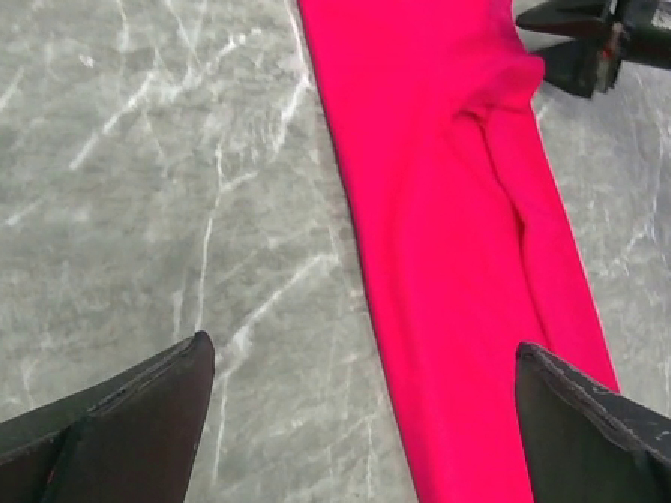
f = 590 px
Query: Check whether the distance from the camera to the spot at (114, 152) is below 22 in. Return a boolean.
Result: True
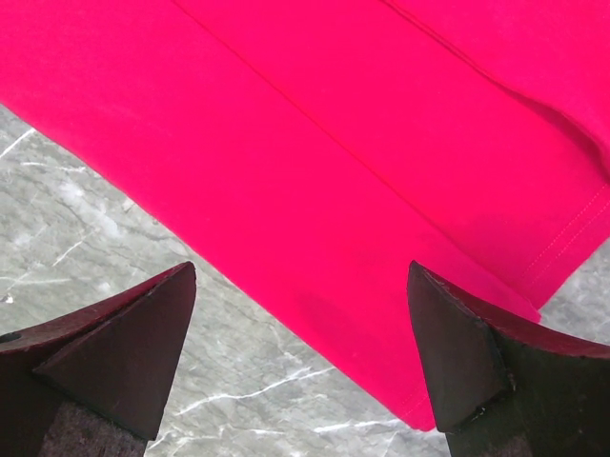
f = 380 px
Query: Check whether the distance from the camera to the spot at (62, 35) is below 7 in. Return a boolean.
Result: False
